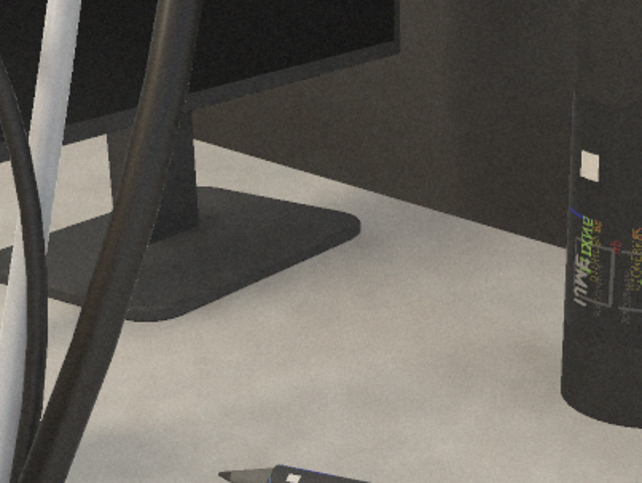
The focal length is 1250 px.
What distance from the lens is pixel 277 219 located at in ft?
2.855

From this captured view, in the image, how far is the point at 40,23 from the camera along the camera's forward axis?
709mm

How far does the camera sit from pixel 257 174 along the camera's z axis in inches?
40.30

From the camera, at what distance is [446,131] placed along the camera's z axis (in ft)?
3.507

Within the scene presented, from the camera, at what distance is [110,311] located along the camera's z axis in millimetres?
326

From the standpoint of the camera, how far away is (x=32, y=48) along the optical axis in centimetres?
70.7

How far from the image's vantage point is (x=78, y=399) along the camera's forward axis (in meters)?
0.327

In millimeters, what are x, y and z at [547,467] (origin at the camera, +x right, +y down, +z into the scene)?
(99, 99, 543)

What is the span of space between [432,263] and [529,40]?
259mm

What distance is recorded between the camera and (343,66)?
0.946 m

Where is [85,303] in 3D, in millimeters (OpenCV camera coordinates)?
(-62, 16, 328)

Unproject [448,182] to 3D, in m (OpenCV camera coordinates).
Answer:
(0.110, -0.051, 1.081)

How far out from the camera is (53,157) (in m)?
0.348
